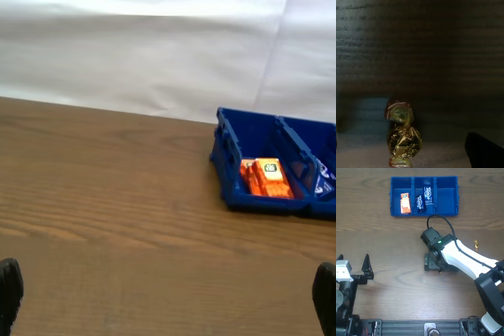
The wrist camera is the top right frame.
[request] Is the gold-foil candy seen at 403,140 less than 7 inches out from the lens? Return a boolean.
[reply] true
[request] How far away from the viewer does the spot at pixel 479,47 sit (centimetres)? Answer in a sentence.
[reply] Measured from the camera, the spot at pixel 479,47 is 8.8 centimetres away.
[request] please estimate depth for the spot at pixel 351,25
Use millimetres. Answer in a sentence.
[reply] From the viewpoint of this photo, the spot at pixel 351,25 is 73 millimetres away.
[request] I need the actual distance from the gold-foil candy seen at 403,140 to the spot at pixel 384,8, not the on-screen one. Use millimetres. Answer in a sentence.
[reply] The direct distance between the gold-foil candy seen at 403,140 and the spot at pixel 384,8 works out to 74 millimetres.
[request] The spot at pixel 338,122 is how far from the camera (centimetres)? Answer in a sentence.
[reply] The spot at pixel 338,122 appears at a camera distance of 9.5 centimetres.
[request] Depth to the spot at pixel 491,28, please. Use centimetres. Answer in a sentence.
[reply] Looking through the camera, the spot at pixel 491,28 is about 8.5 centimetres away.
